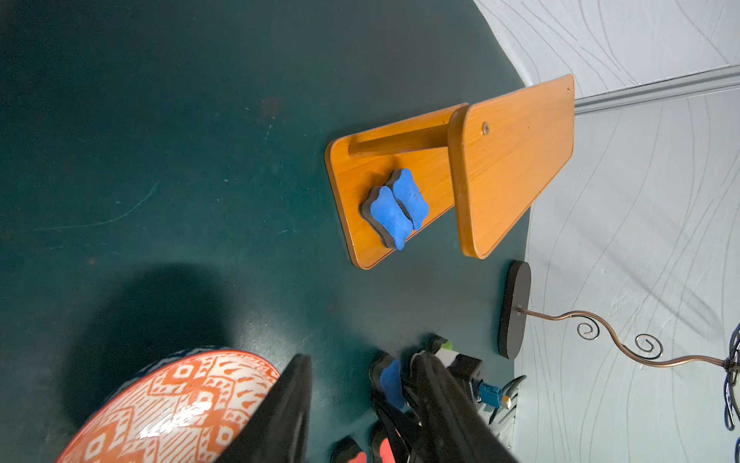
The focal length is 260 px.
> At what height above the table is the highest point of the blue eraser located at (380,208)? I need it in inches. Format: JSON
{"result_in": 1.3}
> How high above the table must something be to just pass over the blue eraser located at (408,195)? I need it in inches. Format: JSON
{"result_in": 1.4}
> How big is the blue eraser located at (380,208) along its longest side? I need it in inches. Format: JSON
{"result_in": 2.5}
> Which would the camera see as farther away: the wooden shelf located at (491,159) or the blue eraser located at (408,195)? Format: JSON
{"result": "blue eraser"}
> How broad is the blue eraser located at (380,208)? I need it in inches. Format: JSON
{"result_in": 1.4}
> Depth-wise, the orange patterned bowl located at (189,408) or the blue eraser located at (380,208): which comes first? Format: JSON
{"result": "orange patterned bowl"}
